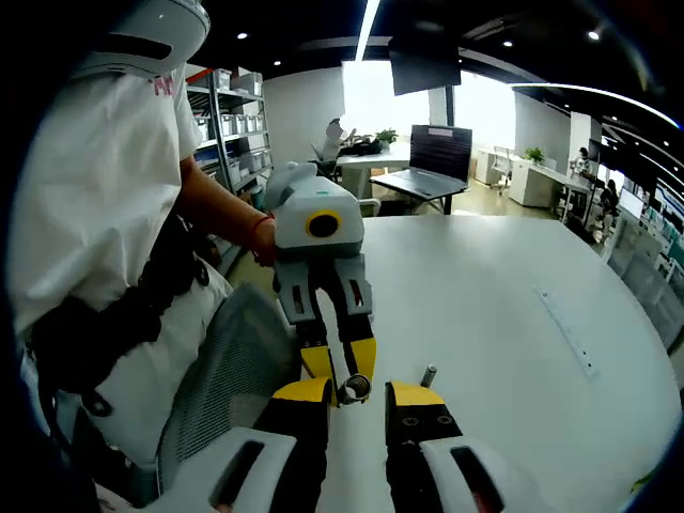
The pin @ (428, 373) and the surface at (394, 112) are 430.8 cm apart.
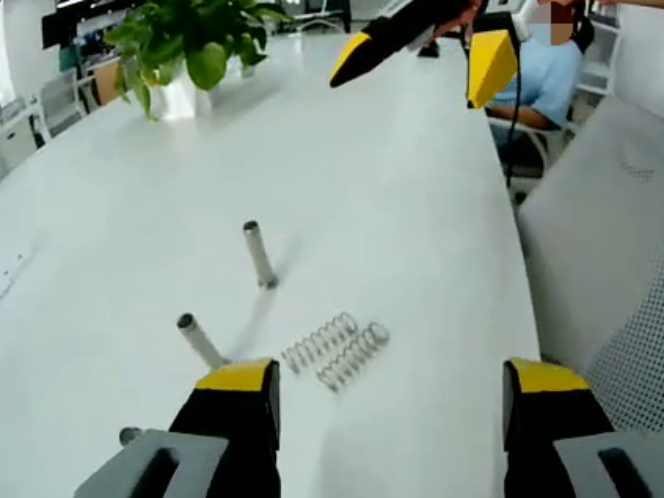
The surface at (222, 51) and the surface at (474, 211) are 49.8 cm apart.
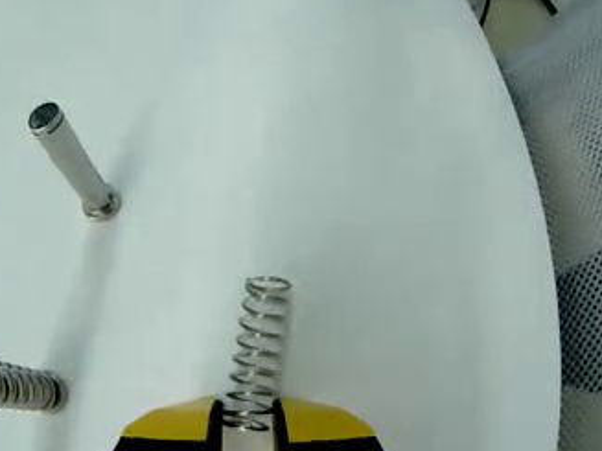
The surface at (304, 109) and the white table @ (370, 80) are 4.4 cm apart.
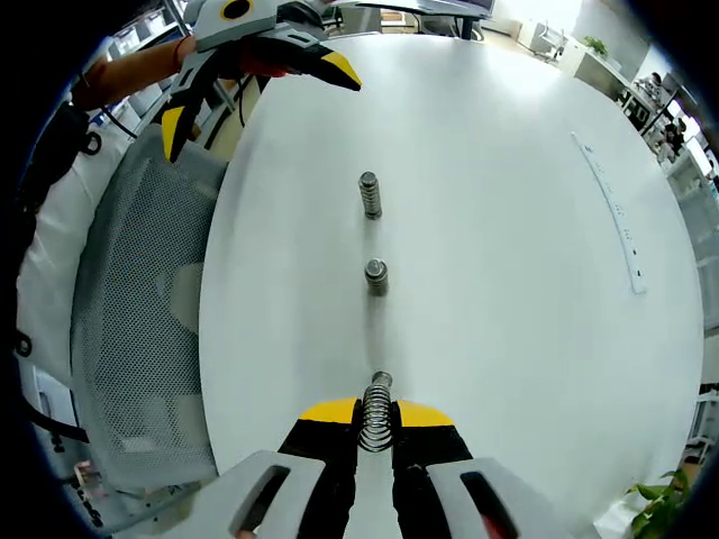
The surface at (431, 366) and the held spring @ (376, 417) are 10.7 cm apart.
